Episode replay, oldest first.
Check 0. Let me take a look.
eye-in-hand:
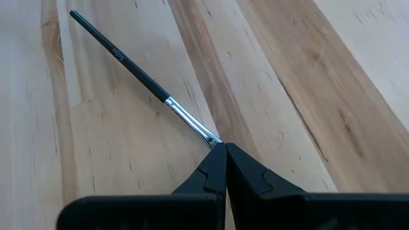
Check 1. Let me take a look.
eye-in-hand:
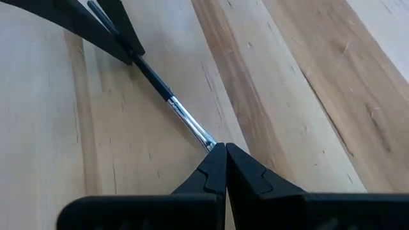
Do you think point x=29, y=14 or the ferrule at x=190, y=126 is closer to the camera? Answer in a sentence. It looks like the ferrule at x=190, y=126 is nearer.
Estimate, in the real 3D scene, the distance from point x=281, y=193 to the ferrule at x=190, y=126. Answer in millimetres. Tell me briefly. Around 68 mm.
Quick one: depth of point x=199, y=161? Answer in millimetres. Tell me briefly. Roughly 113 mm.
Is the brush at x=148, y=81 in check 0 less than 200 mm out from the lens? yes
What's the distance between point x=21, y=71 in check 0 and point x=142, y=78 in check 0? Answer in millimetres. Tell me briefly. About 103 mm, straight-line.
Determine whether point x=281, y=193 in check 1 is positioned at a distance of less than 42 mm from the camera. no
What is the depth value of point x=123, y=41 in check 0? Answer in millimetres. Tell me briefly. About 146 mm from the camera.
